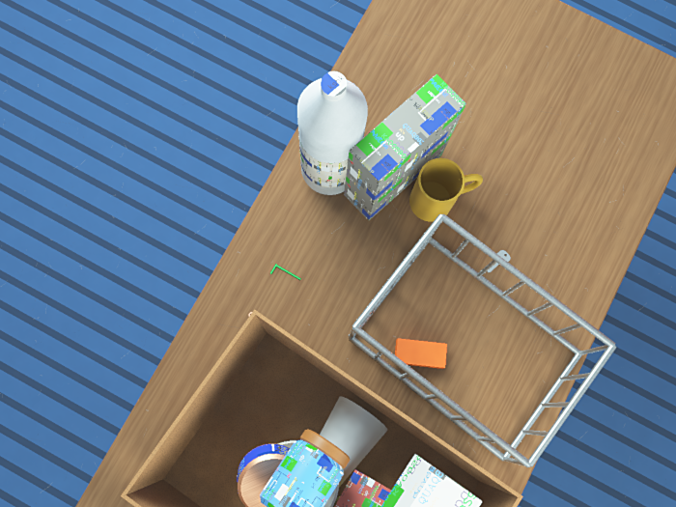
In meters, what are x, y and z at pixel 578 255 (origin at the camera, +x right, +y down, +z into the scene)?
(0.365, 0.003, 1.181)

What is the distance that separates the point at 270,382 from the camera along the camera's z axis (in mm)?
1129

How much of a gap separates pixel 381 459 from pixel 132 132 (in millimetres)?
1145

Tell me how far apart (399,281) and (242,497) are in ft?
1.289

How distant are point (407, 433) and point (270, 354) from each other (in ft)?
0.743

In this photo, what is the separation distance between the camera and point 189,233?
6.121 ft

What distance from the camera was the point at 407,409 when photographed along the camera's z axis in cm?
112.9

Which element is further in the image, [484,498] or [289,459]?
[484,498]

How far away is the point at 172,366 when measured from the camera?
1.133 m

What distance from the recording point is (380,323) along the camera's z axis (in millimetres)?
1153

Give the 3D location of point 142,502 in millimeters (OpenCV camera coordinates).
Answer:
(-227, 289, 903)

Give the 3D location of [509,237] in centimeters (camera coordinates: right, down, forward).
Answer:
(26.1, -2.5, 118.4)

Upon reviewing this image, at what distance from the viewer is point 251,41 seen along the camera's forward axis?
6.460 ft

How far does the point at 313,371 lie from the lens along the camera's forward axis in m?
1.134

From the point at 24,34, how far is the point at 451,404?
153.4 centimetres

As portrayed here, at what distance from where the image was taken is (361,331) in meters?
1.006

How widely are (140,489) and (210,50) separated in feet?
4.219

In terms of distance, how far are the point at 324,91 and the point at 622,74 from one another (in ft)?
1.944

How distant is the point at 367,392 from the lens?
3.004ft
